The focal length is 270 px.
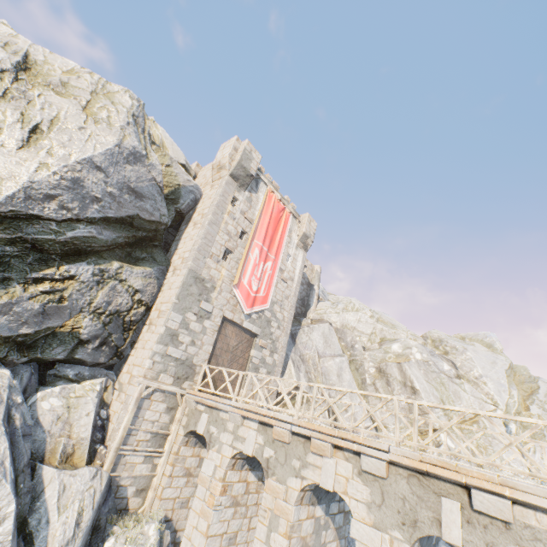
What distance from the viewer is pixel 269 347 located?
17594mm

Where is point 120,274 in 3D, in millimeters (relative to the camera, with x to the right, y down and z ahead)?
(-6784, 57, 12094)

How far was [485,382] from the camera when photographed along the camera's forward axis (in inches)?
879

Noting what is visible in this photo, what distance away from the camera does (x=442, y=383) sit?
2228 cm

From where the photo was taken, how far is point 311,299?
27.0 metres

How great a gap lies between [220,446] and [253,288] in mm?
8505

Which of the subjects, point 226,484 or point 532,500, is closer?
point 532,500

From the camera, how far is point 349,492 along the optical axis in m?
7.21

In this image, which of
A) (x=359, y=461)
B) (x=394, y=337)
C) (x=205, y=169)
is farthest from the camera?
(x=394, y=337)

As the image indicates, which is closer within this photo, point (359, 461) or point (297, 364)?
point (359, 461)

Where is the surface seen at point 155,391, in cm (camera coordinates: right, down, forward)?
(-506, 506, 1169)

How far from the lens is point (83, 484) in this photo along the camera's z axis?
8.64 m

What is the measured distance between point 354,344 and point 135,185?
2207 cm

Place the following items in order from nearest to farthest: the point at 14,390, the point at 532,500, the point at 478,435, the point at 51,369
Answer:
1. the point at 532,500
2. the point at 14,390
3. the point at 478,435
4. the point at 51,369

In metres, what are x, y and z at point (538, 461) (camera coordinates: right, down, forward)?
(17.15, 12.16, 17.73)

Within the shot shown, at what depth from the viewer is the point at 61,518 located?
7.86 metres

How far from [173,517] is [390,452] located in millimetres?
9820

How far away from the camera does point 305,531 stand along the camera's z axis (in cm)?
817

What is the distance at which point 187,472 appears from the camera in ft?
38.9

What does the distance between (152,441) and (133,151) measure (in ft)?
41.4

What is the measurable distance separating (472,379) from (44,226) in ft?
98.6

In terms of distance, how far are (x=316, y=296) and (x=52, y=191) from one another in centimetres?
2222

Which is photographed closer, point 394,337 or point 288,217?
point 288,217
